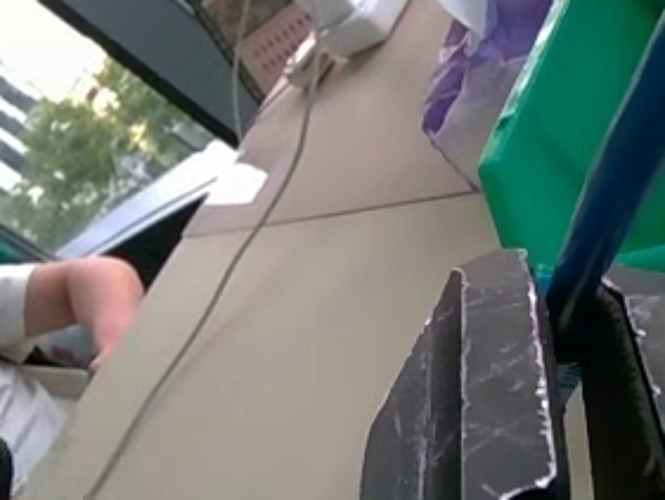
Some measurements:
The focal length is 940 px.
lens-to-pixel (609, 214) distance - 0.071 m.
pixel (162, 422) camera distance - 0.620 m.
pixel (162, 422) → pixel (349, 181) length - 0.198 m.
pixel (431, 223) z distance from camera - 0.485 m.
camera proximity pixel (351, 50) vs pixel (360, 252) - Pixel (360, 252).
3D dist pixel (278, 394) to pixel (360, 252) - 0.094 m.
